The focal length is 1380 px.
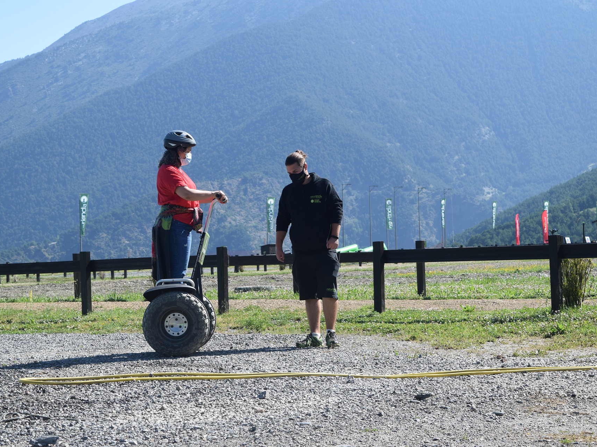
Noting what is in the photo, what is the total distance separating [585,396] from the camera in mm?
9054

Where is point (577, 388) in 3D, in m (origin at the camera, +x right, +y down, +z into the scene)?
(1.92, 1.14, 9.50)

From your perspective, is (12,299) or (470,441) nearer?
(470,441)

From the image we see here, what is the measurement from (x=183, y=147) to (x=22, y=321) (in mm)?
9759

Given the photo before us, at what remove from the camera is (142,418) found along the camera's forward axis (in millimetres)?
8700

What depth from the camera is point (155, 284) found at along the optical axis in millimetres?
12772

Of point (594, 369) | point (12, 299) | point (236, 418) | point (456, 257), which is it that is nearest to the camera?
point (236, 418)

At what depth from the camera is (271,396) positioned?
9.57 meters

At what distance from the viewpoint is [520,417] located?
8283 millimetres

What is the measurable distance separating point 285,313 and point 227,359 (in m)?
7.96

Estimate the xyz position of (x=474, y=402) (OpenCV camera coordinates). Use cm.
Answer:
(115, 117, 898)

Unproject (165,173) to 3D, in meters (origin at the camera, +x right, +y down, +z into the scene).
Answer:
(-1.24, -0.47, 12.94)

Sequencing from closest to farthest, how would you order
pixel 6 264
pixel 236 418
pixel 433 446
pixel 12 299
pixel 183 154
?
1. pixel 433 446
2. pixel 236 418
3. pixel 183 154
4. pixel 6 264
5. pixel 12 299

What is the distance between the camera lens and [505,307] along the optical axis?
71.2 ft

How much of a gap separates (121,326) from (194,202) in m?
6.87

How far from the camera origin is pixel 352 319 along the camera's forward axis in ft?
62.6

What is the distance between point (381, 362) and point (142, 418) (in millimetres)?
3747

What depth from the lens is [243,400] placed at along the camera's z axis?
944 centimetres

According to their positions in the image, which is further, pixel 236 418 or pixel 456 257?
pixel 456 257

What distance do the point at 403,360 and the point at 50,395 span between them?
3.73 meters

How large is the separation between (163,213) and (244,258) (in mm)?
19201

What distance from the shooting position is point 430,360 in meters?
12.2

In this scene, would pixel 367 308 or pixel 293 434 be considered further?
pixel 367 308
